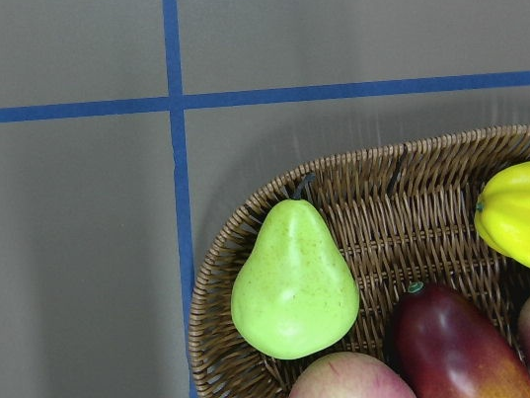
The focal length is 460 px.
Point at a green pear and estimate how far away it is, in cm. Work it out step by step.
Location: (293, 285)
Edges: (263, 222), (314, 352)
Apparent size = sqrt((314 - 263)^2 + (352 - 222)^2) = 140 px
True size: about 7.8 cm
Depth = focal length * true size / apparent size = 460 * 7.8 / 140 = 25.6 cm
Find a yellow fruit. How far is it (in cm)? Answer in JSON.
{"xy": [508, 210], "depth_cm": 27.0}
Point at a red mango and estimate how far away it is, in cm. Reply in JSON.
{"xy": [458, 344], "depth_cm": 25.7}
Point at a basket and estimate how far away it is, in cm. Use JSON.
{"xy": [379, 210], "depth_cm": 30.6}
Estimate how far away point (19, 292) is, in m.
0.325
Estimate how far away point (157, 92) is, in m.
0.320
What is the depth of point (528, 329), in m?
0.276
